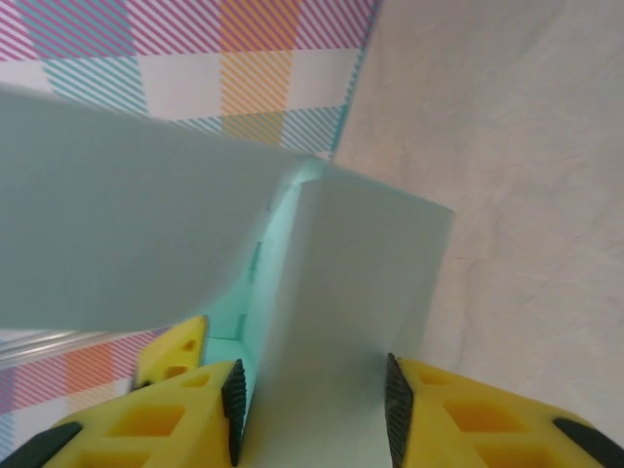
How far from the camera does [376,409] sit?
0.297 ft

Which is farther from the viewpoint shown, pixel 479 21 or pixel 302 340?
pixel 479 21

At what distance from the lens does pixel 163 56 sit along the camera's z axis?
0.41 meters

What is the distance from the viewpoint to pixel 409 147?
411mm

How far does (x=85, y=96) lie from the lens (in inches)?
16.36

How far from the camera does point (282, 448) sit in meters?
0.09

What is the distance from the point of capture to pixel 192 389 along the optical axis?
0.07 metres

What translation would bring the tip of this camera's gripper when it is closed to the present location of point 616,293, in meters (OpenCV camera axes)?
(0.196, 0.002, 0.149)

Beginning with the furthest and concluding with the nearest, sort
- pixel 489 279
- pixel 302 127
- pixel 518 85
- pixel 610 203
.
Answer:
pixel 302 127
pixel 489 279
pixel 518 85
pixel 610 203

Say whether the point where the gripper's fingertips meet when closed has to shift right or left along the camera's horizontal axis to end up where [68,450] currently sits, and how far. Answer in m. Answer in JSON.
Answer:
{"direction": "left", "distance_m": 0.036}

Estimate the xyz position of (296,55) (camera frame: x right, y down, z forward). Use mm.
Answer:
(-13, -217, 460)

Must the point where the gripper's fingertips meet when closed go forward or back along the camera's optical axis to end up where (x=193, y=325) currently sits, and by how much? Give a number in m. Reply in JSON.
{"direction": "forward", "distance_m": 0.085}

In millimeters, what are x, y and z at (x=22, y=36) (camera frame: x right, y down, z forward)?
(-264, -184, 352)

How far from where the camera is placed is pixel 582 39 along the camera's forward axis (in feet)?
0.76

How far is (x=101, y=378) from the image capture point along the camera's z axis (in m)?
0.78

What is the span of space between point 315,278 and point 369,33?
1.481 feet

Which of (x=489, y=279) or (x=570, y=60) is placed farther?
(x=489, y=279)

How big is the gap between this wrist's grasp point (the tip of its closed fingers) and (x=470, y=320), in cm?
32.6

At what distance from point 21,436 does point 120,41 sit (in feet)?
2.42

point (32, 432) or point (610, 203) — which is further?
point (32, 432)

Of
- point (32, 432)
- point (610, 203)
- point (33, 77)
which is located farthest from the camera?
point (32, 432)

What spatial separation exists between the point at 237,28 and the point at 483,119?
0.27m

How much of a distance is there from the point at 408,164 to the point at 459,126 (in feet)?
0.28

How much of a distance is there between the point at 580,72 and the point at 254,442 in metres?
0.28

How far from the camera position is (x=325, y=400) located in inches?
3.29

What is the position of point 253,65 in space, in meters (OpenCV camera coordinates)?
(-0.065, -0.201, 0.452)

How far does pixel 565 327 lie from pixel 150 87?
463mm
